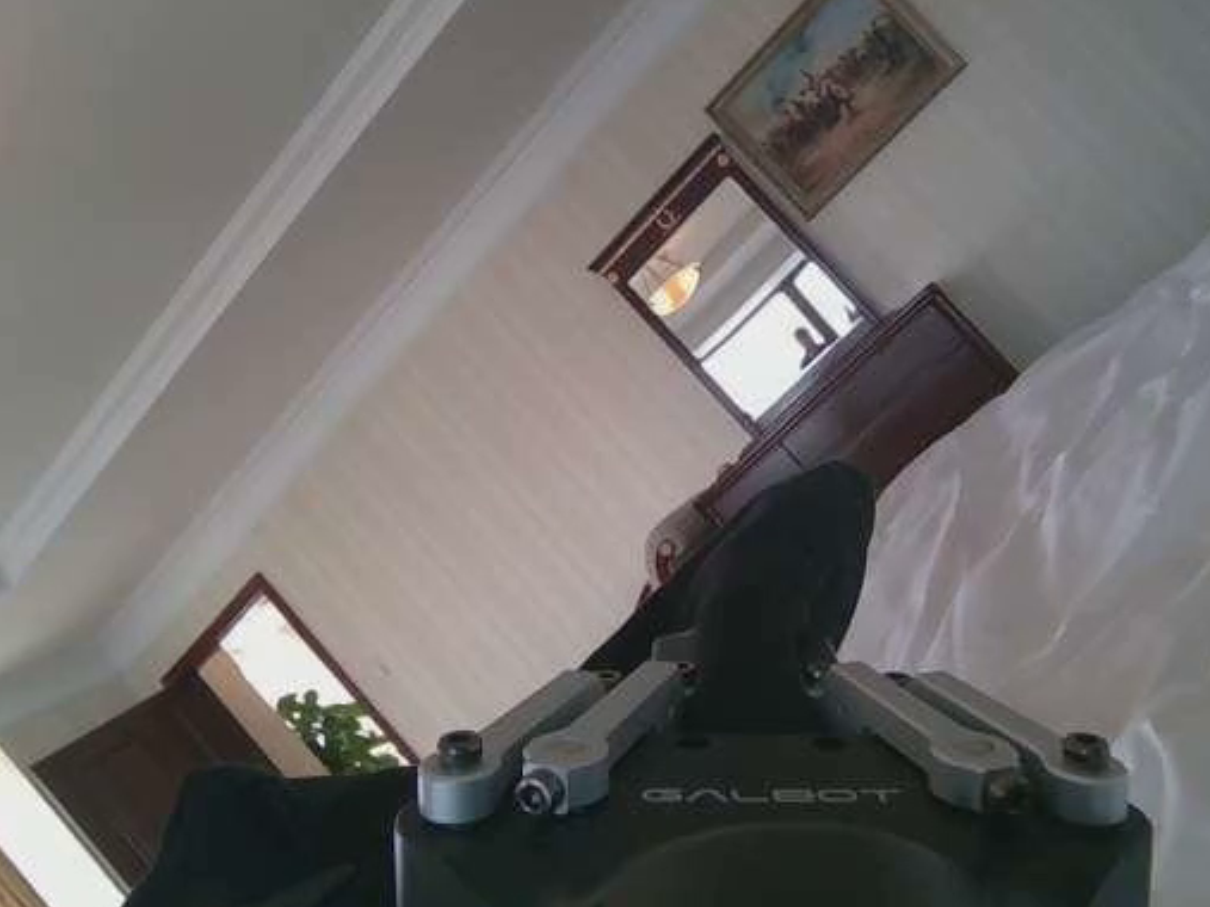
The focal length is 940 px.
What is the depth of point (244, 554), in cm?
455.4
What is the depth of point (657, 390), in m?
3.89
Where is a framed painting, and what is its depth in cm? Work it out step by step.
Position in the image: (855, 60)
Endpoints: (750, 163), (910, 5)
Size in the image = √((910 − 750)² + (163 − 5)²) = 225 px
Actual size ≈ 80.2 cm
Depth = focal length × actual size / size in the image = 940 × 80.2 / 225 = 335.1 cm
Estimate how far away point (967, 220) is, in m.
3.47
